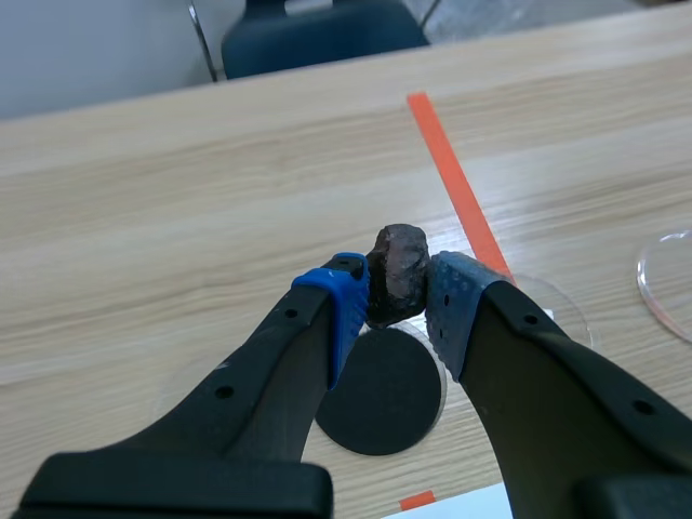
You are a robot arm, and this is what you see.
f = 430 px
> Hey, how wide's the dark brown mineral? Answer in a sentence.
I'd estimate 18 mm.
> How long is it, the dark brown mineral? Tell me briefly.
Maybe 32 mm.
